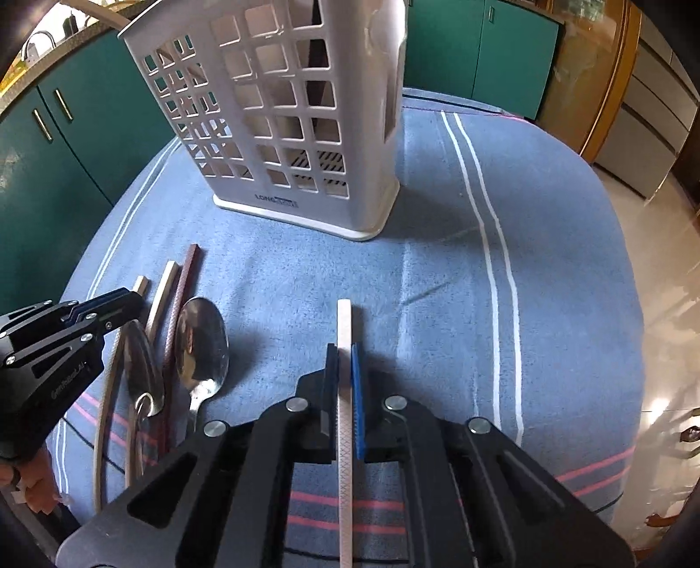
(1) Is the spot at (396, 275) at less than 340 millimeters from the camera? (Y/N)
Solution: Y.
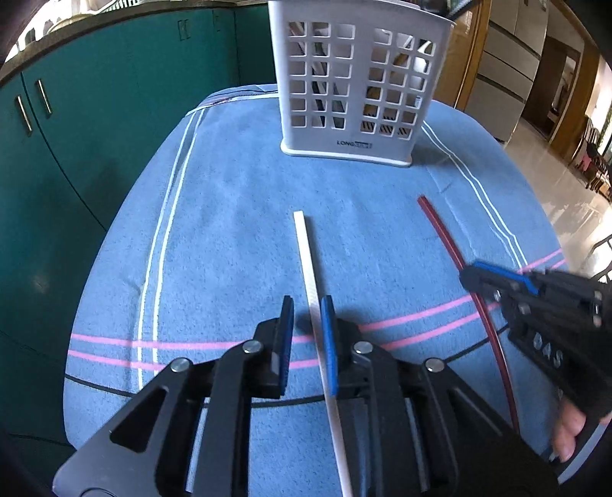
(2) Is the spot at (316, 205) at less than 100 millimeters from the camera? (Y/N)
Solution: N.
